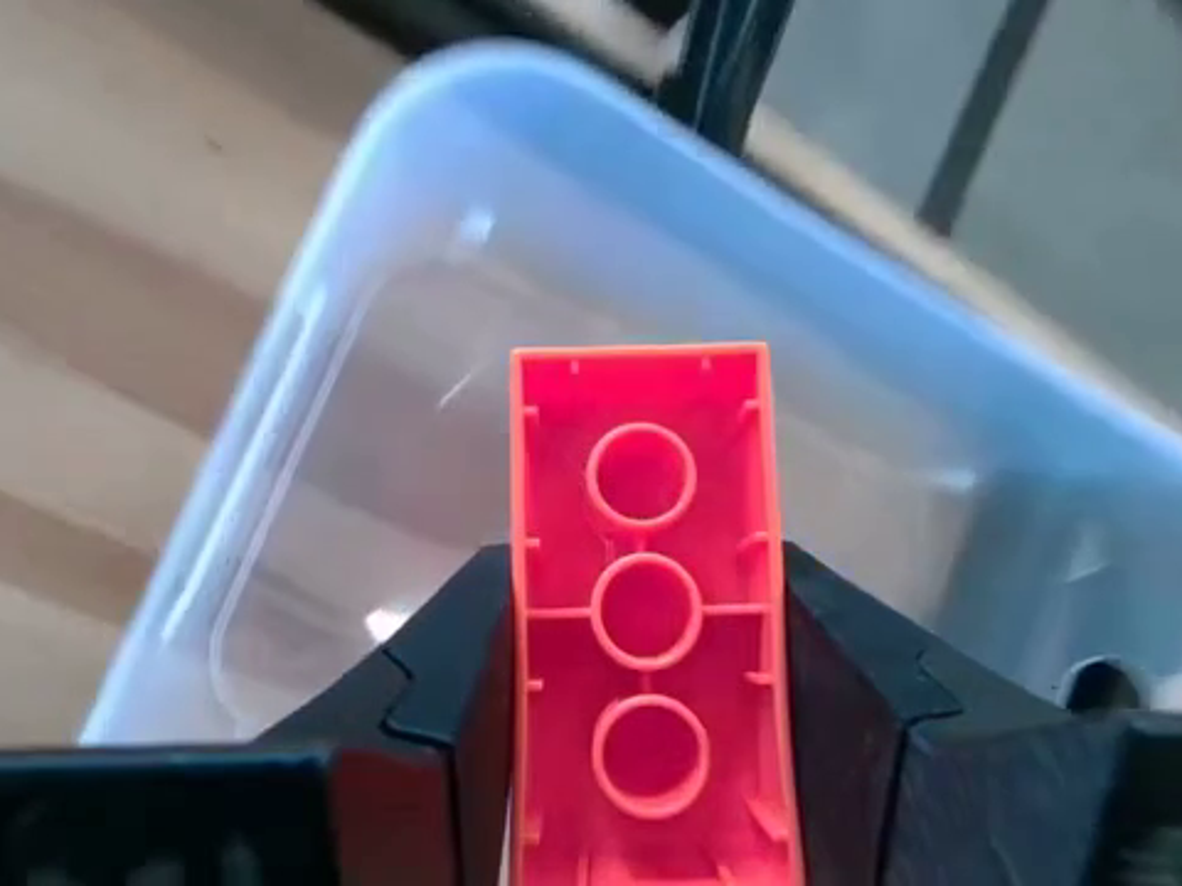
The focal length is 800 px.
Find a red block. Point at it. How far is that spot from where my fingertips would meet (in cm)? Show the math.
Where the fingertips would meet: pixel (631, 581), depth ≈ 10.9 cm
Red block: pixel (656, 798), depth ≈ 8.6 cm
Ahead = object depth - fingertip depth = 8.6 - 10.9 = -2.3 cm
Right of the fingertips ≈ 0.0 cm
Down from the fingertips ≈ 1.9 cm
Distance = sqrt(ahead^2 + right^2 + down^2) = sqrt((-2.3)^2 + 0.0^2 + 1.9^2) = 3.0 cm
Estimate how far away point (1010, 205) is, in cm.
112.5
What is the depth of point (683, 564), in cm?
9.4
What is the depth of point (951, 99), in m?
1.088
